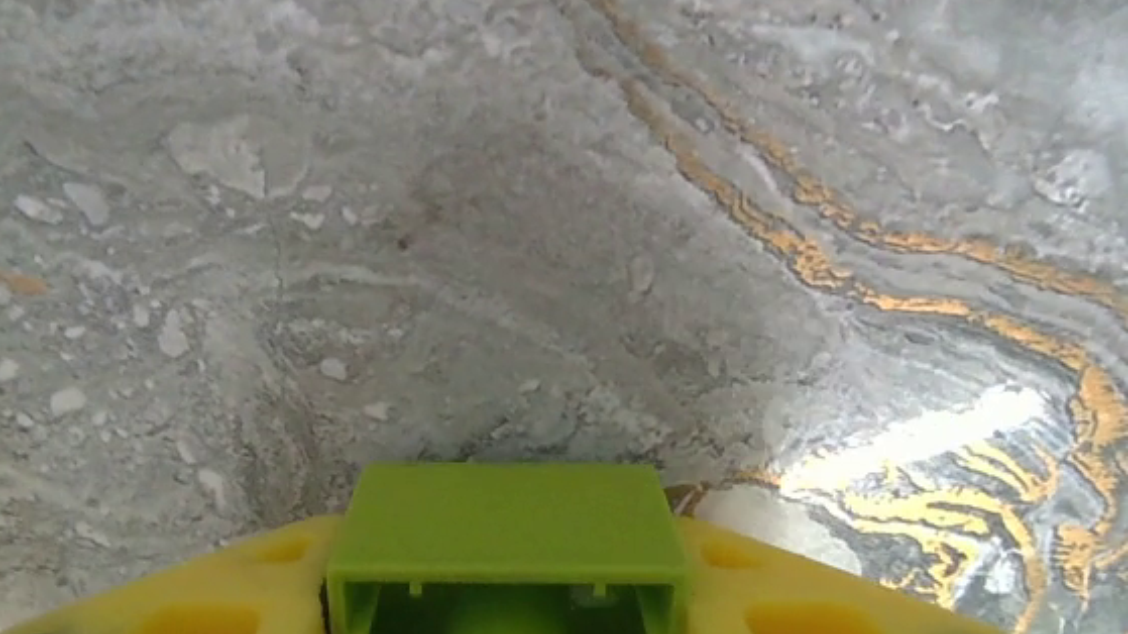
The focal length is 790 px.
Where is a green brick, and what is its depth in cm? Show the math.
Position in the image: (507, 596)
Edges: (329, 605), (685, 605)
Size in the image = 685 − 329 = 356 px
Physical size ≈ 3.2 cm
Distance = focal length × physical size ÷ size in the image = 790 × 3.2 ÷ 356 = 7.1 cm
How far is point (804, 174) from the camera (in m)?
0.082
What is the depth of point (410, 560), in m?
0.072
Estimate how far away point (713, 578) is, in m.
0.073
